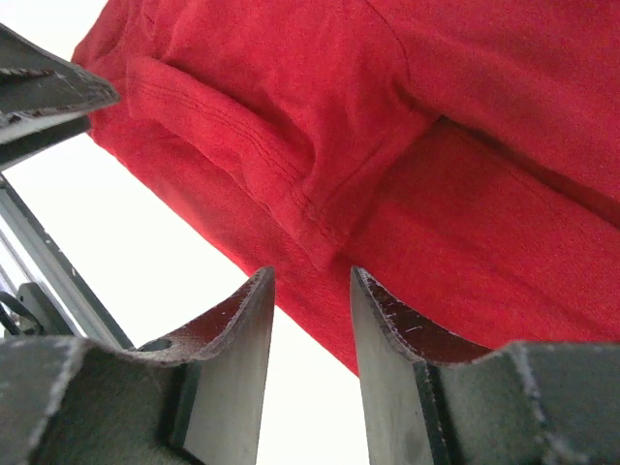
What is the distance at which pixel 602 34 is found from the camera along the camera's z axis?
0.146 meters

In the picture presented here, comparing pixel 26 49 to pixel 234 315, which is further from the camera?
pixel 26 49

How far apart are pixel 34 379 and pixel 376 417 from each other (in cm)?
7.4

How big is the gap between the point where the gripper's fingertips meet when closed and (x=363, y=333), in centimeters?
4.6

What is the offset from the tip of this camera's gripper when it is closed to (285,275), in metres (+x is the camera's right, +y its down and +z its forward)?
(-0.014, 0.010, 0.060)

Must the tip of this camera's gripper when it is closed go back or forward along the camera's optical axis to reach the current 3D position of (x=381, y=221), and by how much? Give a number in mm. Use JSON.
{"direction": "forward", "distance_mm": 33}

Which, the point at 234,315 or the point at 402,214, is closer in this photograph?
the point at 234,315

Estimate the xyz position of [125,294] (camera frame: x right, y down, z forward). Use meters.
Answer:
(-0.144, 0.052, 0.287)

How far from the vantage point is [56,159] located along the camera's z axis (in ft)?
1.097

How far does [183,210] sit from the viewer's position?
24.8cm

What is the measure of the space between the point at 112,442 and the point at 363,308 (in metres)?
0.077

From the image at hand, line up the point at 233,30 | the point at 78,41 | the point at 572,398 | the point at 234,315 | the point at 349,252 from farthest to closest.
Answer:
the point at 78,41, the point at 233,30, the point at 349,252, the point at 234,315, the point at 572,398

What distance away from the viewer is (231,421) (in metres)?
0.074

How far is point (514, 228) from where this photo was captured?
0.515 ft

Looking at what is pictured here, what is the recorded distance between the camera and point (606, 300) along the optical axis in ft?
0.469

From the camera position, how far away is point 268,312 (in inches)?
5.09

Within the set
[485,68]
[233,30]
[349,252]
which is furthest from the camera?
[233,30]

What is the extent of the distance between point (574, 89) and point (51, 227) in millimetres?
392

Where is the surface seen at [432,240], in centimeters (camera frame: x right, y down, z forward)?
(5.4, 0.7, 17.3)

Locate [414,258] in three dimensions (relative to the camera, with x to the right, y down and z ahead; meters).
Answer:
(0.047, 0.015, 0.177)

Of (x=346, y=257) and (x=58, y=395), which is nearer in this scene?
(x=58, y=395)

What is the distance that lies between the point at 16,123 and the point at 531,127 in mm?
220

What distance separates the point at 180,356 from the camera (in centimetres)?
6.7

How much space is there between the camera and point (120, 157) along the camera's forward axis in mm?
278

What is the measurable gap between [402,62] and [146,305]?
234 mm

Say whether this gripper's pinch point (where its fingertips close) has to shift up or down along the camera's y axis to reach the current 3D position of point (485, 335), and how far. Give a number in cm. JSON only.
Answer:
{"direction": "down", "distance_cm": 3.1}

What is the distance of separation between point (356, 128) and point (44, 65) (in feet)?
0.540
